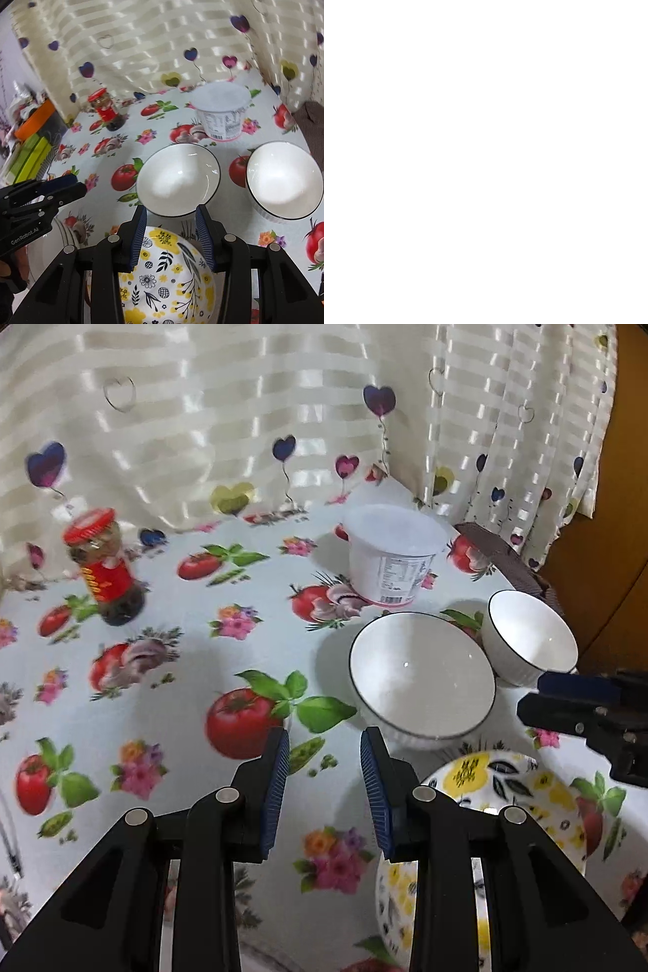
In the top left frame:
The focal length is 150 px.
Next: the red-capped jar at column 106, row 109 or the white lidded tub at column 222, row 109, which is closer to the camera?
white lidded tub
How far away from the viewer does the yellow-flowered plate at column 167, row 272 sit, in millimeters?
172
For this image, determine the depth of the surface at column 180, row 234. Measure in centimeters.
21.0
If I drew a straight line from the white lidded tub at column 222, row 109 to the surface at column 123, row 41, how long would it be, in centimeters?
39.0
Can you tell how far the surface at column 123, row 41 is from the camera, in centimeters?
35.7
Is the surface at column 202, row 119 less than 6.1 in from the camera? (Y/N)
N
